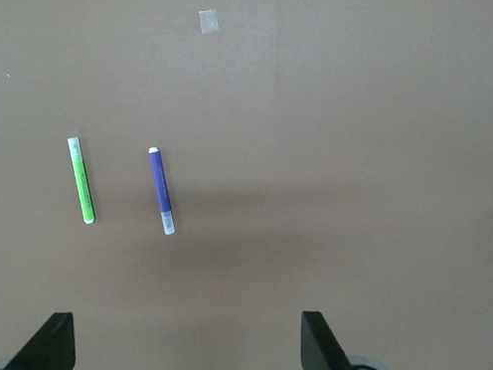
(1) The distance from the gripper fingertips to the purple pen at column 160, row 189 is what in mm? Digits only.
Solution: 423
